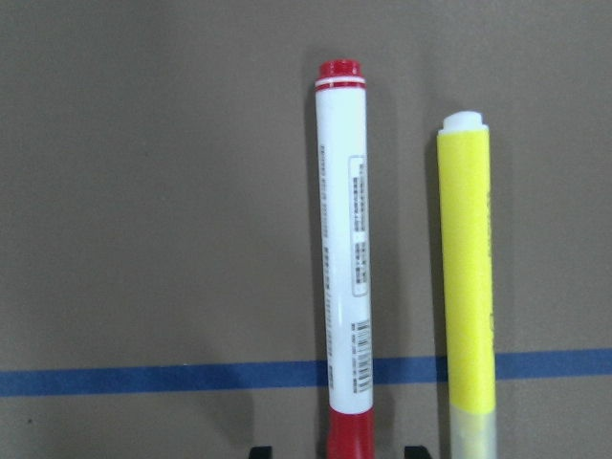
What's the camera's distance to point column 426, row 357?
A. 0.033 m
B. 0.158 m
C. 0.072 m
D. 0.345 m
B.
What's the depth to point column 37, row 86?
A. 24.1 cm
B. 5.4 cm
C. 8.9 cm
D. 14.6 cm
D.
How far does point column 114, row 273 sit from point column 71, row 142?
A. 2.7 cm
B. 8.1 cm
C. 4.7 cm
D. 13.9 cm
C.
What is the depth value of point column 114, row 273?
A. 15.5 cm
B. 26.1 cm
A.
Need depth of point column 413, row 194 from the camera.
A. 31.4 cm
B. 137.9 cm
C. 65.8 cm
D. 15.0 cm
D.
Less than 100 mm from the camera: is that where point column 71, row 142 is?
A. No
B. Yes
A.
